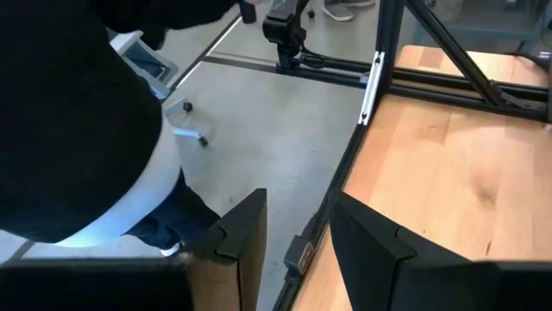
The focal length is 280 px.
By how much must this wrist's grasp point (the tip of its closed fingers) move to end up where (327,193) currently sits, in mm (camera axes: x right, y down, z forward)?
(89, 57, 419)

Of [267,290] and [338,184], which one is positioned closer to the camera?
[338,184]

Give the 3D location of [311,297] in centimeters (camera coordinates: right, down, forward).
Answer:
(5.8, 22.3, 43.4)

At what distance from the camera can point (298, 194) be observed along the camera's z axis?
4.868 feet

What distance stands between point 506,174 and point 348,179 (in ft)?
0.882

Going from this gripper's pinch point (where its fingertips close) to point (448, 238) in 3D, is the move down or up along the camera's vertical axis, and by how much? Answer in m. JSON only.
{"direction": "down", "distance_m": 0.116}

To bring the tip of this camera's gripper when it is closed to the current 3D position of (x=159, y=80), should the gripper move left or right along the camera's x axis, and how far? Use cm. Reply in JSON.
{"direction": "left", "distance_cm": 62.3}

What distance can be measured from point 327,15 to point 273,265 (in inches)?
82.73

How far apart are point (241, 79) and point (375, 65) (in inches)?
65.76

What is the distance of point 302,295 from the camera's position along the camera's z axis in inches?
17.29

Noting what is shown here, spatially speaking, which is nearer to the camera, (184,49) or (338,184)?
(338,184)

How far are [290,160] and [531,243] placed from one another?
1243mm

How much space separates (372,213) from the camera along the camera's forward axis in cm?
8.3

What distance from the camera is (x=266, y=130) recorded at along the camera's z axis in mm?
1788

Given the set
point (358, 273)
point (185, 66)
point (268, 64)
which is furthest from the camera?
point (185, 66)

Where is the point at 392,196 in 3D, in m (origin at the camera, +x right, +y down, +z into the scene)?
(0.213, 0.076, 0.503)

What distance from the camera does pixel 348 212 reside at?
0.276 ft

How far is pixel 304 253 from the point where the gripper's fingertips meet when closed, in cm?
34.0

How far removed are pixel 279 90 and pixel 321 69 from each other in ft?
4.163

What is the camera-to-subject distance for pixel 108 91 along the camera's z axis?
0.490m

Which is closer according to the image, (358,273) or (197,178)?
(358,273)

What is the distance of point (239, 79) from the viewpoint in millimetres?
2148

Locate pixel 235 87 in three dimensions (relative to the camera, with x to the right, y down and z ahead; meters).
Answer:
(-0.289, -0.495, 2.098)

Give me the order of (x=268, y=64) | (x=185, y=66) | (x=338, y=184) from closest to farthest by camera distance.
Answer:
(x=338, y=184)
(x=268, y=64)
(x=185, y=66)

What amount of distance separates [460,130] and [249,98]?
61.99 inches

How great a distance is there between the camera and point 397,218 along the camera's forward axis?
47.8 centimetres

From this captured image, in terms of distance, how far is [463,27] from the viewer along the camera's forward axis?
5.485 ft
